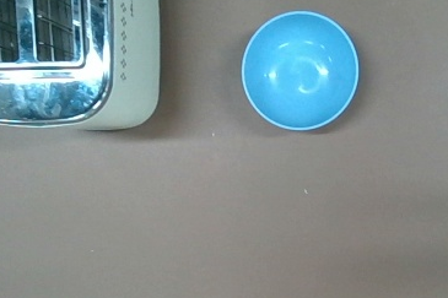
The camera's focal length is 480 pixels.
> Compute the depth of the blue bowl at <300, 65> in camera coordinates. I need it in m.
~0.581 metres
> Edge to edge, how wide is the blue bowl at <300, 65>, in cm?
~13.6 centimetres
